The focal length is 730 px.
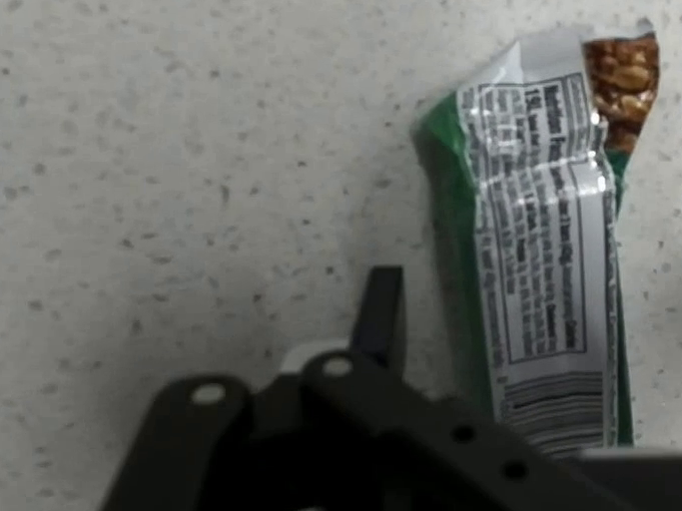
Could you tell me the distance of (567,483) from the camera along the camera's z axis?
0.257ft

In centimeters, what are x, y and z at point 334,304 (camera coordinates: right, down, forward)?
(-0.1, 1.3, 19.2)

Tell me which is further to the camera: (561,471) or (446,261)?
(446,261)

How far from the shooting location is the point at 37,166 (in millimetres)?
174

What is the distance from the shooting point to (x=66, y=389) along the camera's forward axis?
203mm

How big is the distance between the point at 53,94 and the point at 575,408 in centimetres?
14.2

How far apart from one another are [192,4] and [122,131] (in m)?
0.033

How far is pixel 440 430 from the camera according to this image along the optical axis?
0.092 metres

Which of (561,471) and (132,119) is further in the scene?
(132,119)

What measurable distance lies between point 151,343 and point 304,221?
0.169 ft

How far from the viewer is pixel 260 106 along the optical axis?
0.167 meters

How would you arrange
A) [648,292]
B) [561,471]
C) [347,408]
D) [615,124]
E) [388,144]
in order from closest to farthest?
[561,471]
[347,408]
[615,124]
[388,144]
[648,292]

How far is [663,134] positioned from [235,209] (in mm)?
106

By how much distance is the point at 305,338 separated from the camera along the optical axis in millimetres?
197

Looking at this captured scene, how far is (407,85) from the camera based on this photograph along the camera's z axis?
165mm

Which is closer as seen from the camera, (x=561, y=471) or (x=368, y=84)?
(x=561, y=471)

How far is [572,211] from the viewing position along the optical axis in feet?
0.503

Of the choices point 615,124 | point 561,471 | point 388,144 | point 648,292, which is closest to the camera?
point 561,471

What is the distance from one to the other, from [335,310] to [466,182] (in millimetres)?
57

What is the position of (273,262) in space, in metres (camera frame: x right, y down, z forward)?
(-0.016, 0.002, 0.186)

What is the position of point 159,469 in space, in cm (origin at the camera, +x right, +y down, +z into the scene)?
(-2.2, 2.6, 9.7)

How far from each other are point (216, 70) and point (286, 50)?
0.016 m

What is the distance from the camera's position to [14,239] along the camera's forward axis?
0.182 metres
